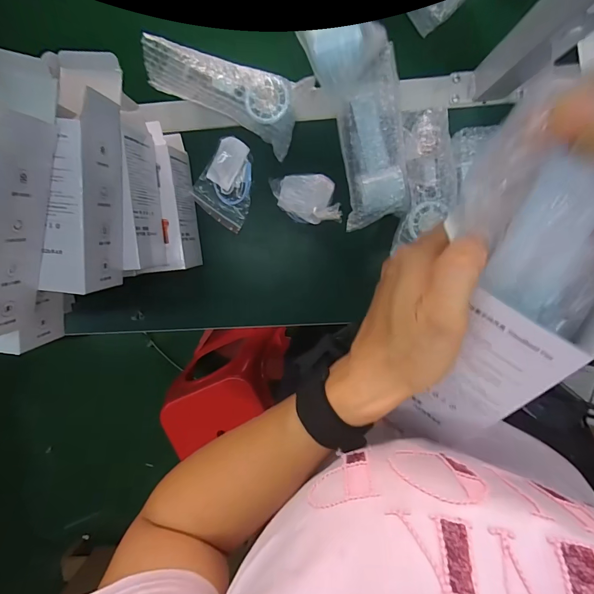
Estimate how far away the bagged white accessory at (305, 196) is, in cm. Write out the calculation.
Edges: (277, 205), (340, 205)
Actual size ≈ 9.0 cm
Apparent size = 340 − 277 = 63 px
Focal length ≈ 360 px
Depth = focal length × actual size / apparent size = 360 × 9.0 / 63 = 51.4 cm
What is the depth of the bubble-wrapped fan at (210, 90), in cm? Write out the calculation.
Edges: (140, 38), (293, 126)
Actual size ≈ 22.3 cm
Apparent size = √((293 − 140)² + (126 − 38)²) = 177 px
Depth = focal length × actual size / apparent size = 360 × 22.3 / 177 = 45.4 cm
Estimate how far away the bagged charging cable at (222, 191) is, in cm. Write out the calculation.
Edges: (234, 136), (234, 233)
Actual size ≈ 14.2 cm
Apparent size = 233 − 136 = 97 px
Depth = focal length × actual size / apparent size = 360 × 14.2 / 97 = 52.7 cm
